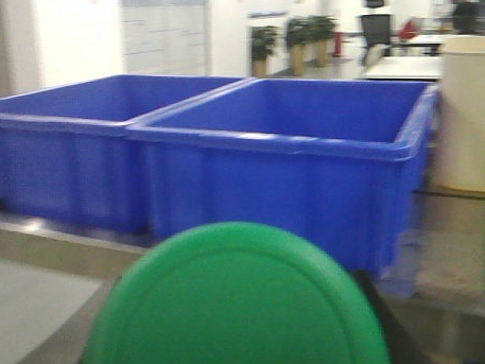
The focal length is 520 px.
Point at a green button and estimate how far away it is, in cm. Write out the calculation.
Position in the image: (234, 358)
Edge pixels: (89, 338), (383, 338)
Size in the image = 383 - 89 = 294 px
Actual size ~ 4.8 cm
Depth = focal length * actual size / size in the image = 520 * 4.8 / 294 = 8.5 cm
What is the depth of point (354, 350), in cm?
8.2
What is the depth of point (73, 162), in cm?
74.1
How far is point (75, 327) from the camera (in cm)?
10.3
